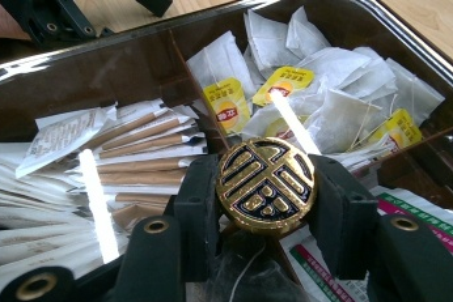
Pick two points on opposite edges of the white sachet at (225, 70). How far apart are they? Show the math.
Real span ≈ 3.1 cm
Endpoints: (199, 84), (243, 62)
Span in the image = √((243 − 199)² + (84 − 62)²) = 49 px
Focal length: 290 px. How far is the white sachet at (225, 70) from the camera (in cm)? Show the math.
Depth = focal length × real span ÷ span in the image = 290 × 3.1 ÷ 49 = 18.3 cm
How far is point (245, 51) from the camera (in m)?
0.188
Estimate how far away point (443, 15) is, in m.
0.270
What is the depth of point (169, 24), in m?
0.169
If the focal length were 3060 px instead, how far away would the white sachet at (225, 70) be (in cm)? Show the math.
Depth = focal length × real span ÷ span in the image = 3060 × 3.1 ÷ 49 = 193.6 cm
